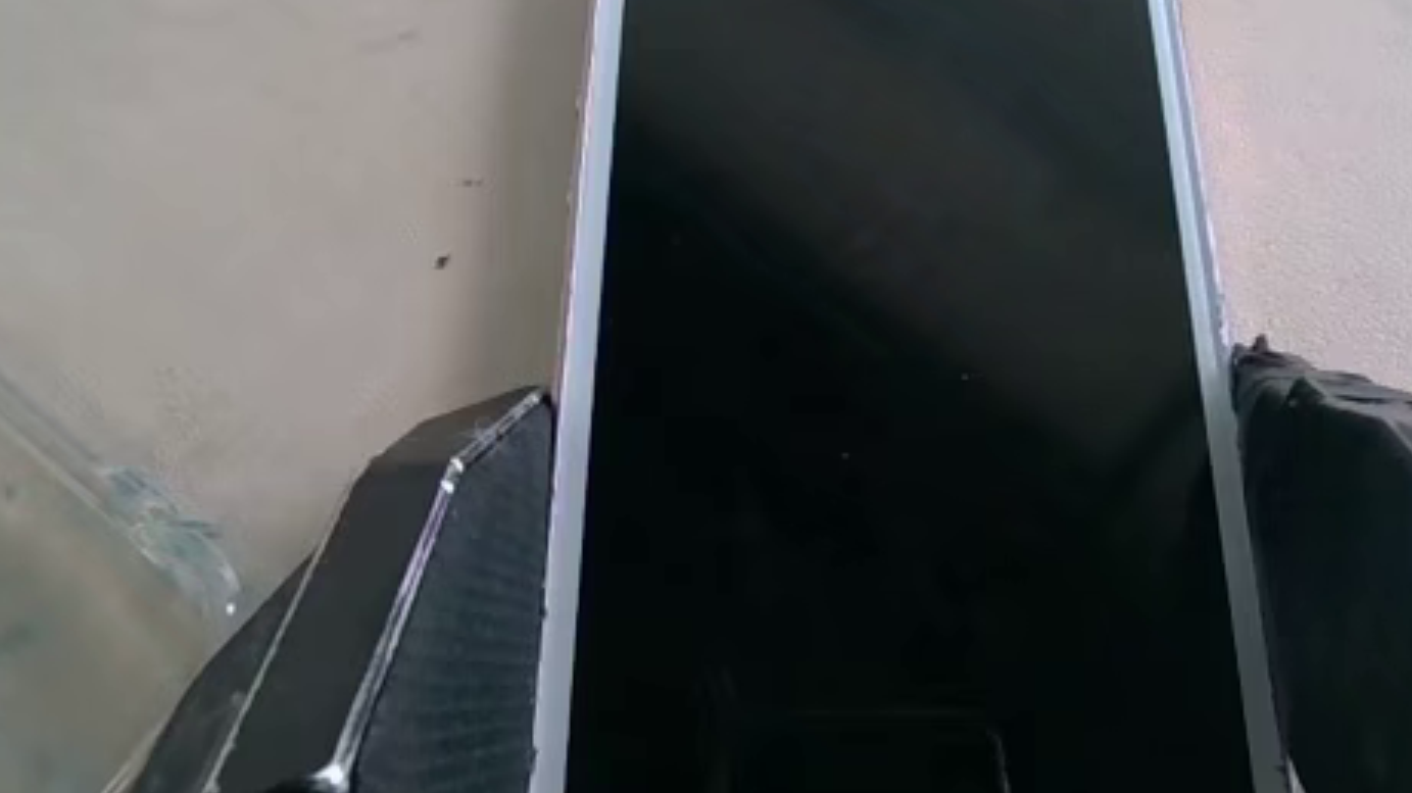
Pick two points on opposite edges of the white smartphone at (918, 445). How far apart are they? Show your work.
Actual size ≈ 5.4 cm
Opposite edges: (555, 445), (1235, 445)
Apparent size = 1235 - 555 = 680 px
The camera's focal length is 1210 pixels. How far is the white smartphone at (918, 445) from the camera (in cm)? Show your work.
Depth = focal length × actual size / apparent size = 1210 × 5.4 / 680 = 9.6 cm
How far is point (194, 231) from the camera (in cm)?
11.3
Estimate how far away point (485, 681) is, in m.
0.08
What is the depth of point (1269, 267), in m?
0.11
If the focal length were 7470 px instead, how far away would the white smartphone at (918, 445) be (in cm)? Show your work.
Depth = focal length × actual size / apparent size = 7470 × 5.4 / 680 = 59.3 cm
